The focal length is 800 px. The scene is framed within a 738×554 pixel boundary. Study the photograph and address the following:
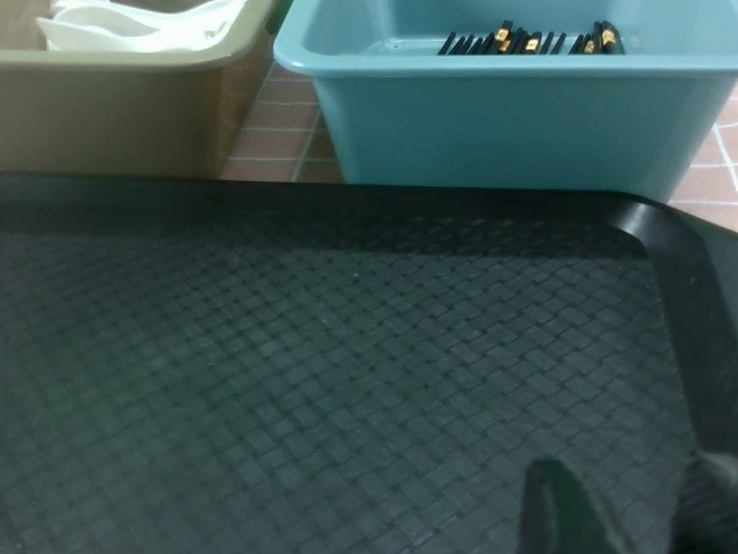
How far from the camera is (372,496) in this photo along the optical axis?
0.929 ft

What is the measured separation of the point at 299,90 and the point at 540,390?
335 millimetres

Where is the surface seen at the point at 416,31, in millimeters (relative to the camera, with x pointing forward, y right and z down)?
(649, 37, -194)

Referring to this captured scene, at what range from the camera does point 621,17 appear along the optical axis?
62.5 cm

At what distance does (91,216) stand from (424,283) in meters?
0.192

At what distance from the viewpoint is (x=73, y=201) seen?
44.5cm

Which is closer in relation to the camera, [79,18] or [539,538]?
[539,538]

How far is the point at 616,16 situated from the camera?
2.064 ft

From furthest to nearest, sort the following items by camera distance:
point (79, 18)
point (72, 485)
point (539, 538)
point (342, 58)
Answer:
point (79, 18) → point (342, 58) → point (72, 485) → point (539, 538)

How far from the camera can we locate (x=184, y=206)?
0.440 meters

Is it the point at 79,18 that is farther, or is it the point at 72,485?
the point at 79,18

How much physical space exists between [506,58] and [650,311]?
0.430 ft

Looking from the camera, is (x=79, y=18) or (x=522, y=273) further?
(x=79, y=18)

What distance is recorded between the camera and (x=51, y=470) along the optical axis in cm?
29.5

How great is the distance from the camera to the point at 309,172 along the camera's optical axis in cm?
48.5

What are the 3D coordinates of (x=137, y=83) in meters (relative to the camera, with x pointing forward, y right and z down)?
(0.399, -0.115, -0.095)

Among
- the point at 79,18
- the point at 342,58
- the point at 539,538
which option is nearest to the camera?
the point at 539,538

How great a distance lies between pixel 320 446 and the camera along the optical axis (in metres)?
0.303

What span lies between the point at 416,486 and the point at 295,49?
22.2 cm

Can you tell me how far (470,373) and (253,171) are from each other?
0.719 ft

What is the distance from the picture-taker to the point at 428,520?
27.4 cm

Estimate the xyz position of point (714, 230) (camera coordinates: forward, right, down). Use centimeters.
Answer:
(36.6, 15.3, -2.0)

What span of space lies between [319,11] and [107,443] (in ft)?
0.882
